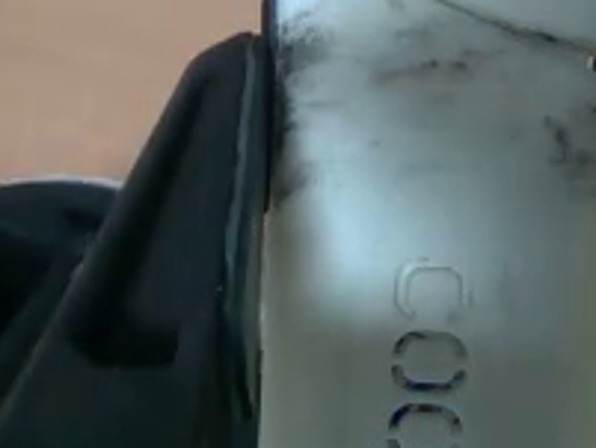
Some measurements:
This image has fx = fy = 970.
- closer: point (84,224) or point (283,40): Point (283,40)
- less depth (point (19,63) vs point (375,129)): Point (375,129)
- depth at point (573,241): 13 cm
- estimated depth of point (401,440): 13 cm
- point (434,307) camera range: 12 cm
